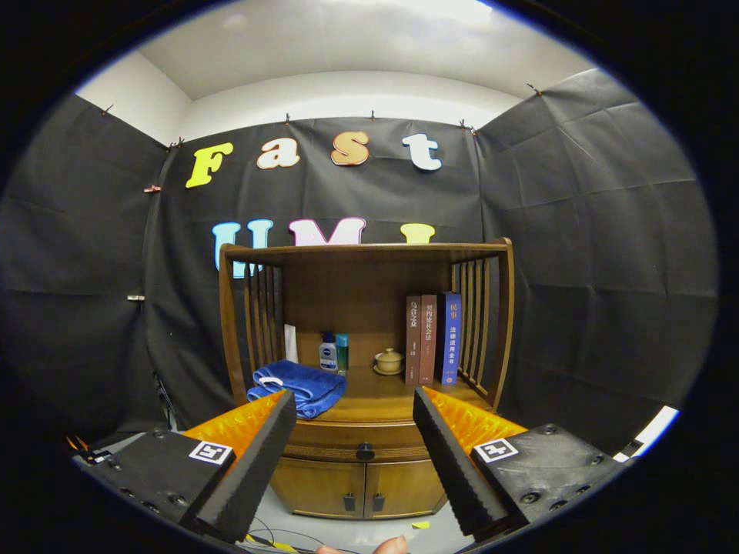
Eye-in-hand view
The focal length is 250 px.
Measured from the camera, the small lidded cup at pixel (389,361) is twenty-six inches away.
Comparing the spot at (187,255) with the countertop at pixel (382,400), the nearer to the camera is the countertop at pixel (382,400).
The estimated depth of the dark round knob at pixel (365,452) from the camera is sixteen inches.
